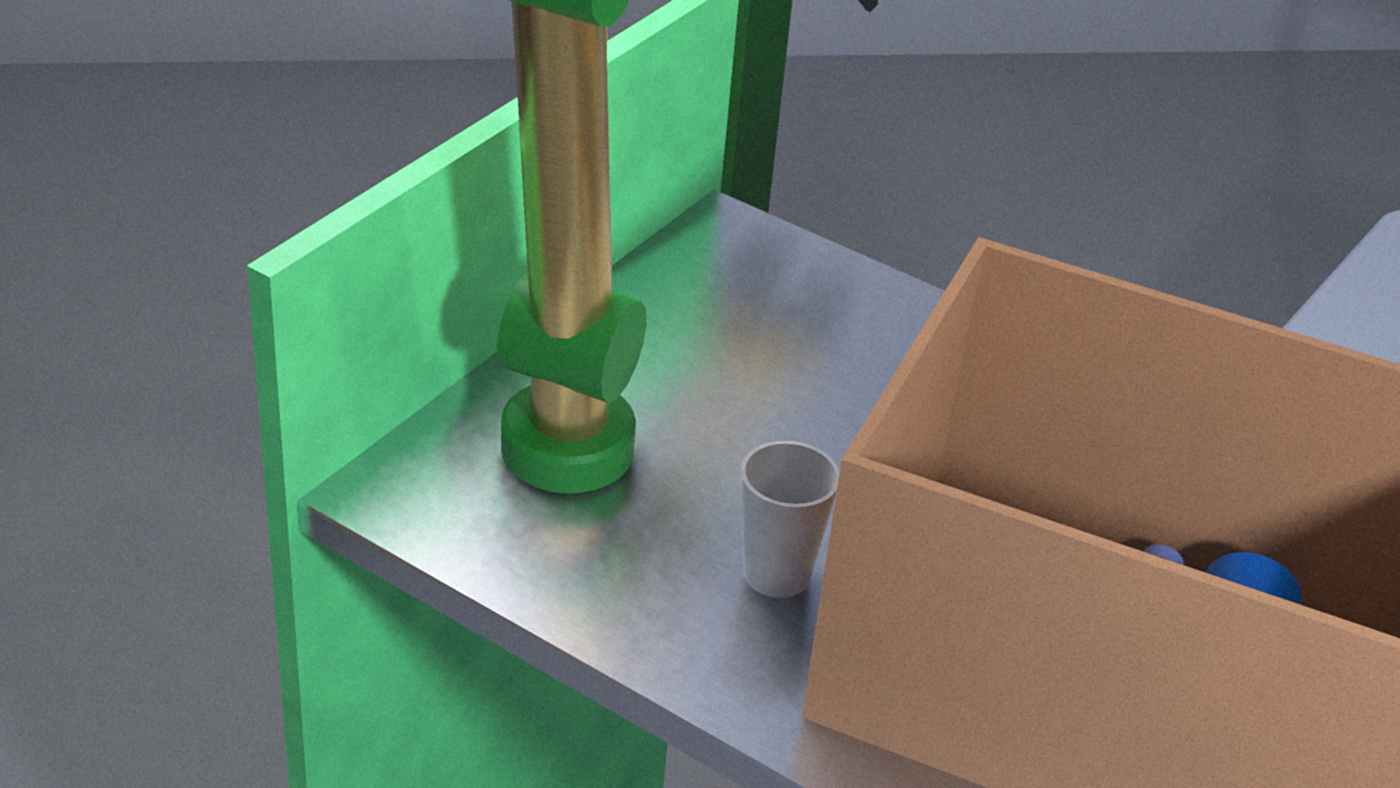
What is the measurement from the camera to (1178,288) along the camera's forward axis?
3.356m

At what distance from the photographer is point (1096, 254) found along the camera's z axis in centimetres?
341.6

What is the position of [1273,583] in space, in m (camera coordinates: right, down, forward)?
(0.380, 0.126, 1.348)

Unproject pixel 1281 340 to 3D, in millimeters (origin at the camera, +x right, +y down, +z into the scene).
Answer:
(373, -34, 1305)

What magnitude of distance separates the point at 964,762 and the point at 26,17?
9.251 feet

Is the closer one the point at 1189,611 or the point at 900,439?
the point at 1189,611

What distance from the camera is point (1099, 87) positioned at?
3.857m

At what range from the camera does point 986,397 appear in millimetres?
1428

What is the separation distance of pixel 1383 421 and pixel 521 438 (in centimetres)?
58.5

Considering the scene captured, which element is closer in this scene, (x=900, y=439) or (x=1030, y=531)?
(x=1030, y=531)

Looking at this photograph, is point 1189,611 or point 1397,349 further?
point 1397,349

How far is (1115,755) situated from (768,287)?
586 millimetres

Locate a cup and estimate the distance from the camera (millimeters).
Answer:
(781, 526), 1345 millimeters

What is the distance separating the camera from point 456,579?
1387 mm

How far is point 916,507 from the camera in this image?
1172 millimetres

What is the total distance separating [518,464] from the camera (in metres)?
1.459

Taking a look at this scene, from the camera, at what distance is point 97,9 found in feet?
11.787

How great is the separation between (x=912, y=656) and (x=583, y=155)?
0.373m
